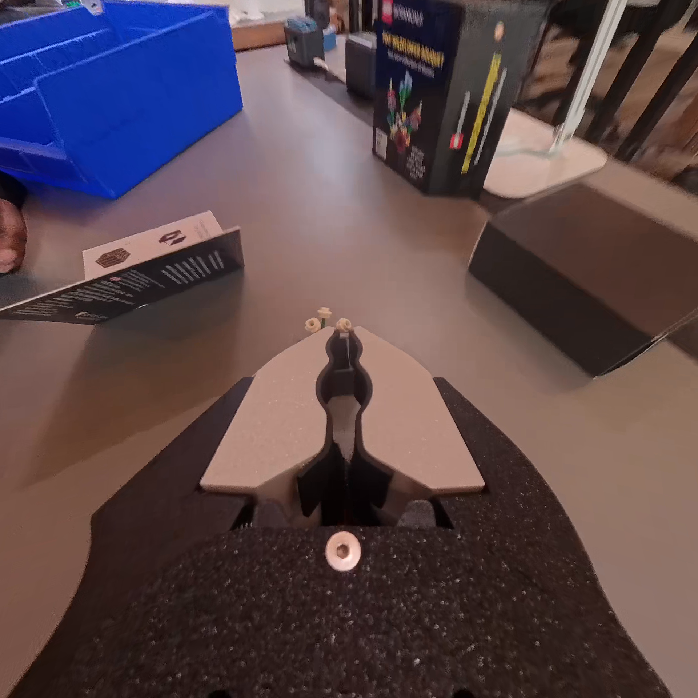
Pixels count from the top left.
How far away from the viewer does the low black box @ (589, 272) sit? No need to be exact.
0.18 m
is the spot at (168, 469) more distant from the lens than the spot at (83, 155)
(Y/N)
N
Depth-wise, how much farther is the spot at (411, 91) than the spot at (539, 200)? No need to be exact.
0.05 m
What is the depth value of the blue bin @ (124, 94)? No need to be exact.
0.29 m
